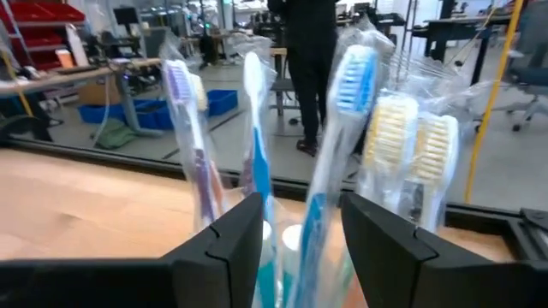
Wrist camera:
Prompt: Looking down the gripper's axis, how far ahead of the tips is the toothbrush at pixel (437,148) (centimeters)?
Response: 1.5 cm more.

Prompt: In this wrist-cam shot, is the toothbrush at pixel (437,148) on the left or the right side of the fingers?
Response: Going by the photo, right.

